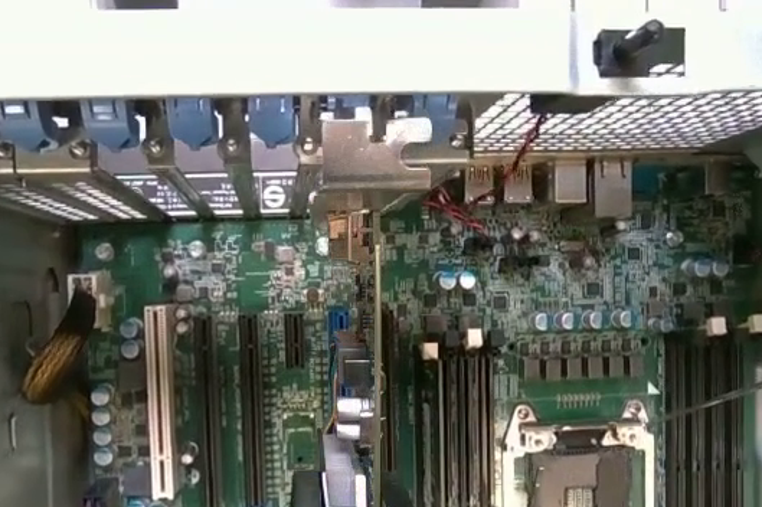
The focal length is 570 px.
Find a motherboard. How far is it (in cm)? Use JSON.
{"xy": [533, 316], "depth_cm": 26.6}
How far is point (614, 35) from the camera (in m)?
0.114
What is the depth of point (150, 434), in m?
0.251
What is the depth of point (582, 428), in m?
0.264
